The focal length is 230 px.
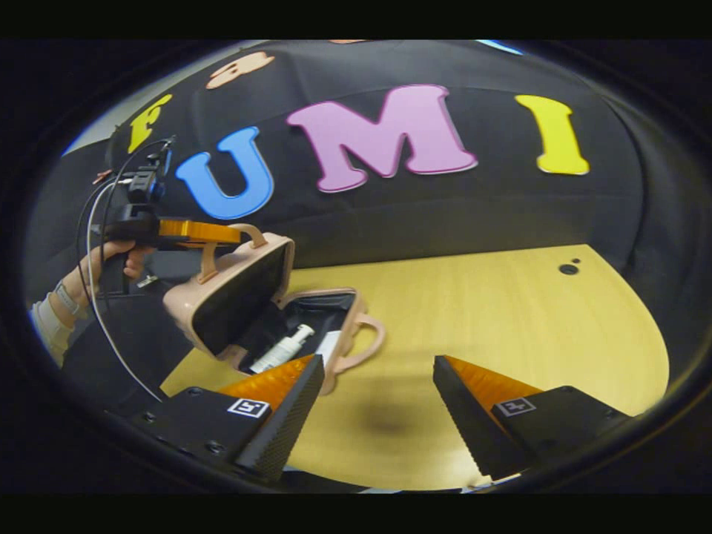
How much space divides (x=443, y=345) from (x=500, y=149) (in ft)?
1.659

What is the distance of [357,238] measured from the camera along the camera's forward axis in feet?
2.076

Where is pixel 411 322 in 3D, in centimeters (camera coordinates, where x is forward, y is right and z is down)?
(43.7, 11.2, 12.9)

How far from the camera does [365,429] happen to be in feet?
0.812

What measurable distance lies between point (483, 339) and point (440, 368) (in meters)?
0.283

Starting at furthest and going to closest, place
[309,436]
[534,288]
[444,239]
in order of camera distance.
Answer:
[444,239]
[534,288]
[309,436]

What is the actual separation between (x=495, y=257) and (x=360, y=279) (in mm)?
393

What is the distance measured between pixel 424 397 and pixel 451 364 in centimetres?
22.5

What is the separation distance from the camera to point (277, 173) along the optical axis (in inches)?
20.22

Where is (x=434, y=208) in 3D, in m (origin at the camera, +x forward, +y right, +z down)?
(0.516, 0.190, -0.167)

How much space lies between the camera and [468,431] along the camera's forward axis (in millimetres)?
64

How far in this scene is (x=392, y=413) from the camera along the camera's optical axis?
10.40 inches

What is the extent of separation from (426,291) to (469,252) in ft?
0.668

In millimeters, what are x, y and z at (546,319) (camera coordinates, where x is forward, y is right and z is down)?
(301, 371, 106)

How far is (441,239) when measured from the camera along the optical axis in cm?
57.6

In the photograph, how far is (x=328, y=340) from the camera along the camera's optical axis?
1.482 feet

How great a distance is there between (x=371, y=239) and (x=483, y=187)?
35.0 cm

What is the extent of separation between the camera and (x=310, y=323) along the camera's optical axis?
1.688 ft

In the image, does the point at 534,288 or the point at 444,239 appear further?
the point at 444,239

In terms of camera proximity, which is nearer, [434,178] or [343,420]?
[343,420]

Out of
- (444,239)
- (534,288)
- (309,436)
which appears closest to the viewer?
(309,436)

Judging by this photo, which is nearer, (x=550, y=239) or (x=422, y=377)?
(x=422, y=377)

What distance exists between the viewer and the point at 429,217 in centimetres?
53.7
